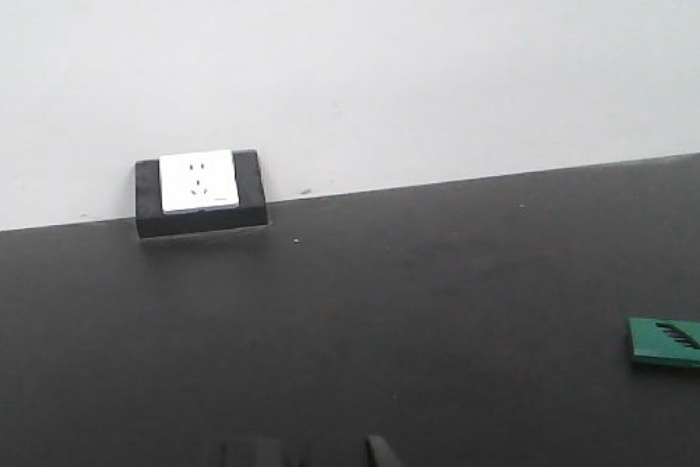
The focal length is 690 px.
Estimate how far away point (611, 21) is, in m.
0.84
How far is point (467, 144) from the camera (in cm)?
88.7
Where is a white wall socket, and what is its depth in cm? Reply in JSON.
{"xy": [197, 182], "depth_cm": 76.7}
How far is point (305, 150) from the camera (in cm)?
86.1
